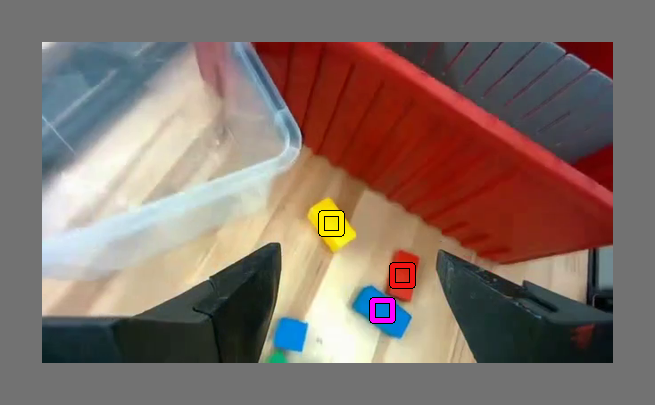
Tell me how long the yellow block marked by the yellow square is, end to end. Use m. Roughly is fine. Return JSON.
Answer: {"value_m": 0.06}
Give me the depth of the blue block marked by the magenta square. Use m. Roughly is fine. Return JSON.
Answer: {"value_m": 0.33}
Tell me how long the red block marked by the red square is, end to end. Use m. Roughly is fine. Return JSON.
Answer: {"value_m": 0.06}
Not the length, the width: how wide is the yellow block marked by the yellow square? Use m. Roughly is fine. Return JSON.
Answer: {"value_m": 0.04}
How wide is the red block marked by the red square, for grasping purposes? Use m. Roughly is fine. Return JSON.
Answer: {"value_m": 0.04}
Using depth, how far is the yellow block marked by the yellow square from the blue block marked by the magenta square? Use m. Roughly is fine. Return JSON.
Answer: {"value_m": 0.12}
